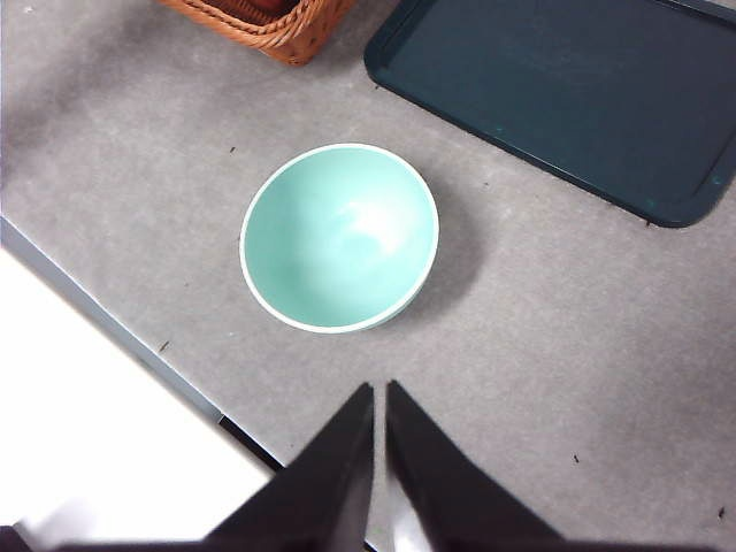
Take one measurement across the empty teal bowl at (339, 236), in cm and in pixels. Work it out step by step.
True span ≈ 11.9 cm
Opposite edges: (240, 238), (437, 238)
Span in pixels = 437 − 240 = 197 px
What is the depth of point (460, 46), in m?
0.394
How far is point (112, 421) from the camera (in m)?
0.354
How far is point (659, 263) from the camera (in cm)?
31.7
